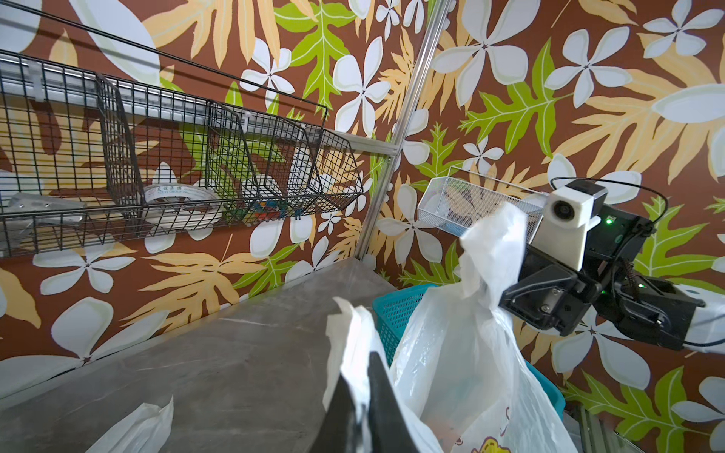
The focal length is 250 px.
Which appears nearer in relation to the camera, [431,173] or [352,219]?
[431,173]

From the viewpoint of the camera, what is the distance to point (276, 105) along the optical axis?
1.520 ft

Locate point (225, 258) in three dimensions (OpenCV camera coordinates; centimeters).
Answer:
(-28.4, 6.7, 53.0)

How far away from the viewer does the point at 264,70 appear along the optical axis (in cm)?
42.0

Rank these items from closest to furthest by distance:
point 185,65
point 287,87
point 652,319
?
point 652,319
point 185,65
point 287,87

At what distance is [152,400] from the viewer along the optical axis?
0.38 meters

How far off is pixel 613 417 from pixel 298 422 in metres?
0.74

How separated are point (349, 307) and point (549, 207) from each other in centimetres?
27.0

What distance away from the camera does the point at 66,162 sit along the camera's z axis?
293mm

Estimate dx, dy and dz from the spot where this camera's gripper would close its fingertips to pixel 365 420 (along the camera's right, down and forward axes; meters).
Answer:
(0.001, -0.004, -0.031)

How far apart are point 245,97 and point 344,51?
0.24 metres

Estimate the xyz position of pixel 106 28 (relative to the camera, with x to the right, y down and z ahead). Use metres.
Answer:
(-0.274, -0.197, 0.272)

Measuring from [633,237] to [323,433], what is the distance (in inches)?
15.42

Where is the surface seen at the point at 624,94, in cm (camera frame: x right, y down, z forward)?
(54.5, -25.1, 52.4)

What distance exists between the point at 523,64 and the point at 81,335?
1.01 m

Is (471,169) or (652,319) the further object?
(471,169)

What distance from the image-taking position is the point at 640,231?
0.28 m

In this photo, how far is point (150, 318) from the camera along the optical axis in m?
0.46

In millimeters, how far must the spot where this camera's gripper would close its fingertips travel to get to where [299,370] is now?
464

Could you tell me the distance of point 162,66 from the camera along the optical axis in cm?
32.1

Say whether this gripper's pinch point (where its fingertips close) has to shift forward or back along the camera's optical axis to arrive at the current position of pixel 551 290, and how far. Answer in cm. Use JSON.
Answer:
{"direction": "forward", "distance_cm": 16.0}

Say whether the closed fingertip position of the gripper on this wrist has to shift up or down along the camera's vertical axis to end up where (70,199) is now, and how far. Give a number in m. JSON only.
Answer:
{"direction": "up", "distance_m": 0.078}

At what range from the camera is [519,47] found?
2.046 feet

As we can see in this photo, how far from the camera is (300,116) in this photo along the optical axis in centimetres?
51.4

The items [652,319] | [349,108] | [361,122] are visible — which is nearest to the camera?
[652,319]

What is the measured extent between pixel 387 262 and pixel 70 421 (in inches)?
30.55

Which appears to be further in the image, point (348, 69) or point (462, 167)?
point (462, 167)
